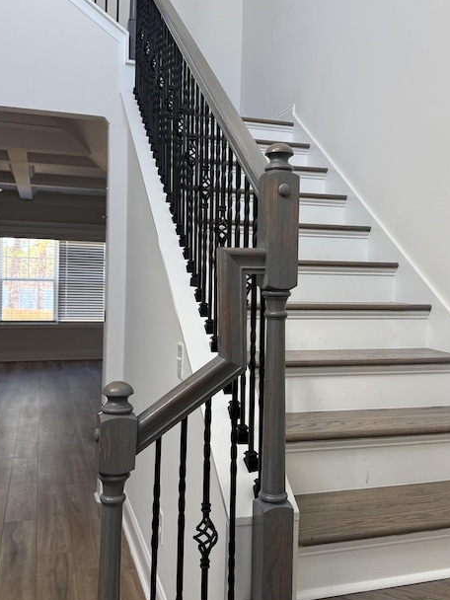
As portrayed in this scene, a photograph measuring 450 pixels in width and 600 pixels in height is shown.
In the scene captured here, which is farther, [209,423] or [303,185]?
[303,185]

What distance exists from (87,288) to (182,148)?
8.01m

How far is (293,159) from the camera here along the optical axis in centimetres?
377

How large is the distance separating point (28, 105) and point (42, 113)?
0.39ft

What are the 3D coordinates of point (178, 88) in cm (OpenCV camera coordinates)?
(-20, -92, 245)

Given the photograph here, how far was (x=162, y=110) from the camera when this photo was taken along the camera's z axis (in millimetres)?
2753

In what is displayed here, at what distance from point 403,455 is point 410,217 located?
132 centimetres

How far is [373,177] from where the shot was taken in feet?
10.2

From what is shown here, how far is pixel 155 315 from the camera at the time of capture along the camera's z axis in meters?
2.56

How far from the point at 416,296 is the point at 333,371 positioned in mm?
796

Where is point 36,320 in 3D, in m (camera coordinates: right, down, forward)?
(-3.26, 0.35, 9.85)

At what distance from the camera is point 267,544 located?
4.60ft

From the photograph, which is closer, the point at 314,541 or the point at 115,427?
the point at 115,427

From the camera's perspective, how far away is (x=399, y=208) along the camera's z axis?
2876 mm

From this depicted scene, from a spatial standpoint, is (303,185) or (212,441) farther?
(303,185)

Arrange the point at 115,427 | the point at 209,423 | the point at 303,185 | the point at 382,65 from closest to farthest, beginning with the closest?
the point at 115,427
the point at 209,423
the point at 382,65
the point at 303,185

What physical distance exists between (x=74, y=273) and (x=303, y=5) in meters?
6.96

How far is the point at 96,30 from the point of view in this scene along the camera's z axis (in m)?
3.49

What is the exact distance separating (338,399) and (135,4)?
2830 millimetres

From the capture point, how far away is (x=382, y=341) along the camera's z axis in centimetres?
255

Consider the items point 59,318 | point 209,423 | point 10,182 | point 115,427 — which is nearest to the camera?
point 115,427

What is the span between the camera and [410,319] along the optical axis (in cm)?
259

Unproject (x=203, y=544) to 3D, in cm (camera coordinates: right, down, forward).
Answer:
(-5, 58, 136)
